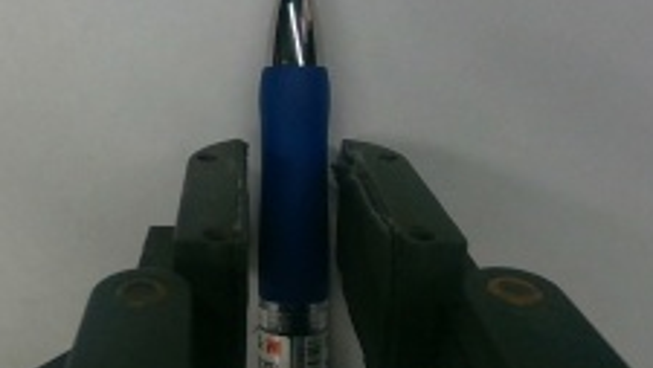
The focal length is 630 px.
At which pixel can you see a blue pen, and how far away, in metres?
(291,169), 0.090 metres

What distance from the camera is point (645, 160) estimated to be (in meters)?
0.112

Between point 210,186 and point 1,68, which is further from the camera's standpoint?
point 1,68

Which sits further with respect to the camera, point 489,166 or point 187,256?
point 489,166

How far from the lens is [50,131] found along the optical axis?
0.113m

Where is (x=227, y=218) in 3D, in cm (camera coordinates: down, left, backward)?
(0.4, 1.2, -7.4)

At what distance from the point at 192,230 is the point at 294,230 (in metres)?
0.021

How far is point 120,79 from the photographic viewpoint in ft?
0.368

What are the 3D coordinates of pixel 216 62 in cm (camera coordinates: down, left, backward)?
(-2.2, 2.0, -11.1)

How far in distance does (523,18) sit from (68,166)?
0.279ft

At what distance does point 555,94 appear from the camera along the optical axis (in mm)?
111

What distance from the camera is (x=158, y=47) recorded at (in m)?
0.111

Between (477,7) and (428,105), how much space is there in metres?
0.018

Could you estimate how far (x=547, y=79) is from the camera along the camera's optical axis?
11.0 cm

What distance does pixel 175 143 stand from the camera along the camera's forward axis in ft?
0.372

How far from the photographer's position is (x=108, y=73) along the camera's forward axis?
4.41 inches
